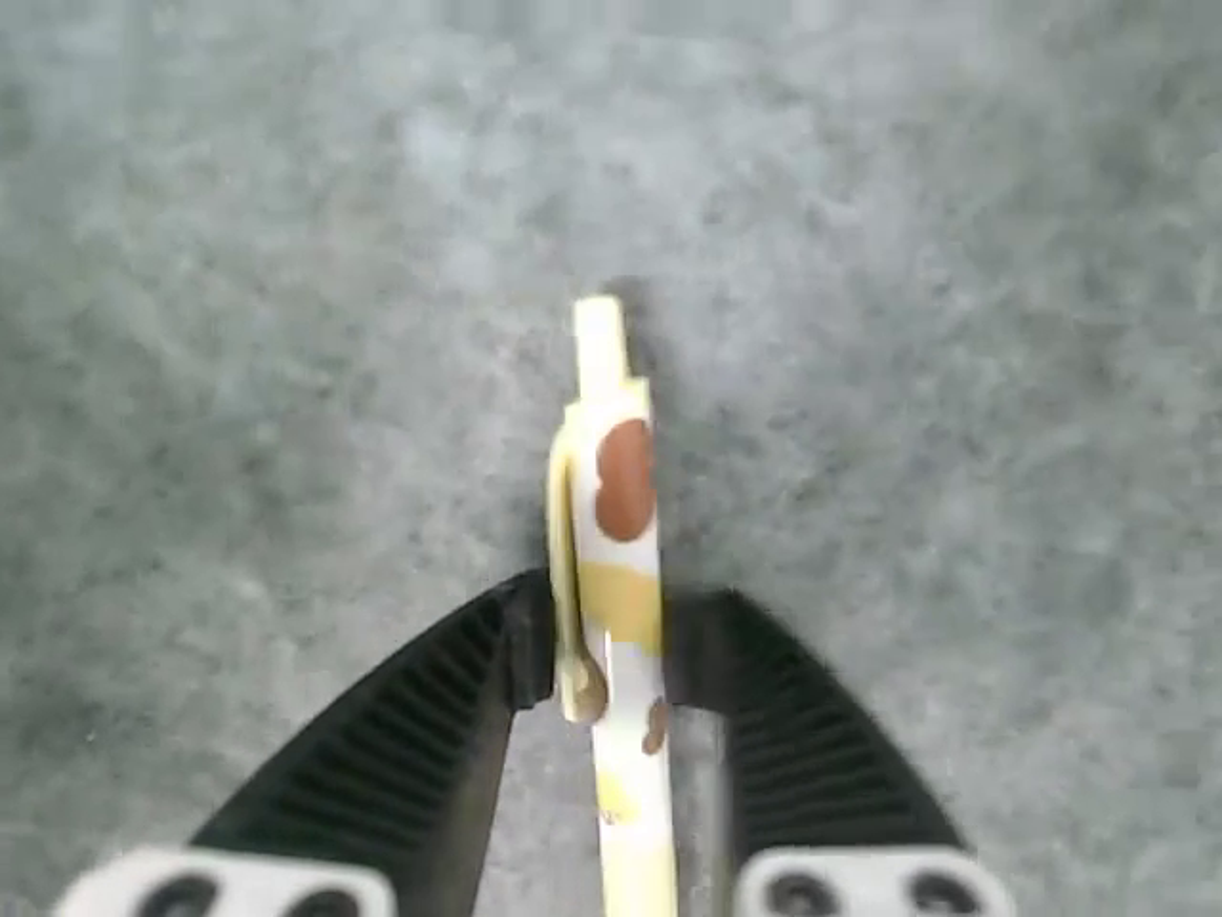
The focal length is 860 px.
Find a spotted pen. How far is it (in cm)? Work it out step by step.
Position in the image: (615, 488)
Endpoints: (558, 610), (659, 605)
Size in pixels = √((659 - 558)² + (610 - 605)²) = 101 px
Real size ≈ 1.4 cm
Depth = focal length · real size / size in pixels = 860 · 1.4 / 101 = 11.9 cm
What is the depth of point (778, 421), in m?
0.117
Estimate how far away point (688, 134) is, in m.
0.107
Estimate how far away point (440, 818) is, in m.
0.085
